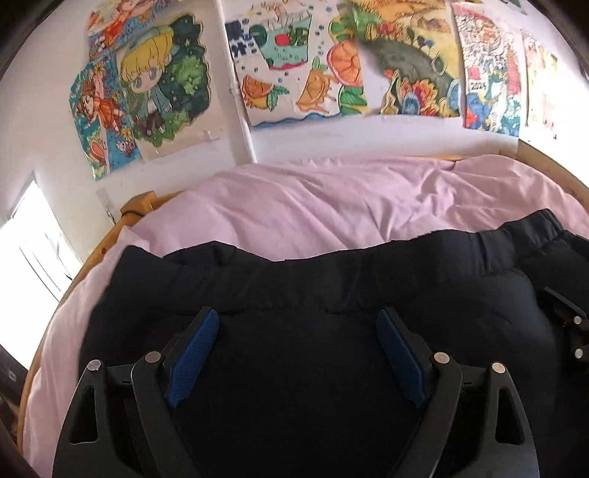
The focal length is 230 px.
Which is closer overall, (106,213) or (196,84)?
(196,84)

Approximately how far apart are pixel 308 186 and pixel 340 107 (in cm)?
23.7

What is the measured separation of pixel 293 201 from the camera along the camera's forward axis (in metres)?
0.300

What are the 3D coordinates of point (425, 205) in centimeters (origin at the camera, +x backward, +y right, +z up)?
(-30.4, 19.8, 5.2)

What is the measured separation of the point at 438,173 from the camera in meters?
0.338

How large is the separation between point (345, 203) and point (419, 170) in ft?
0.613

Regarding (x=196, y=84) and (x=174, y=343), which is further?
(x=196, y=84)

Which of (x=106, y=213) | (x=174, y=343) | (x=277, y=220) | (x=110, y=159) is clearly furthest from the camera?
(x=106, y=213)

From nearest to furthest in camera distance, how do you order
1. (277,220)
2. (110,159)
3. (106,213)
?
(277,220) < (110,159) < (106,213)

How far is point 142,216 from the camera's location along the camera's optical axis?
18.90 inches

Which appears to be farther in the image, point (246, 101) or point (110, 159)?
point (110, 159)

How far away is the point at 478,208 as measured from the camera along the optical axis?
0.284 metres

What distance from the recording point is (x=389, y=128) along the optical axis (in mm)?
445

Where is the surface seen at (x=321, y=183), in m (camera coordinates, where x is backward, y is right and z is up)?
(-0.319, 0.039, 0.080)

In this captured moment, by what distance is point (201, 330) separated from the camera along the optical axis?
3.87 inches

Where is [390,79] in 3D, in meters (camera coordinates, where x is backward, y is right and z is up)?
(-0.375, 0.207, 0.350)

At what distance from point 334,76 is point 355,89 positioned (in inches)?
2.09

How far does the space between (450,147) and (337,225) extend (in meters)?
0.441

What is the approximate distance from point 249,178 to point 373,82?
0.341m

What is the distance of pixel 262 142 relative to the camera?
47.3cm

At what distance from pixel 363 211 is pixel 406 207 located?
0.069 m

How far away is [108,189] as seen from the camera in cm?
52.3

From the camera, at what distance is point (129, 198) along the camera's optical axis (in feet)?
1.791
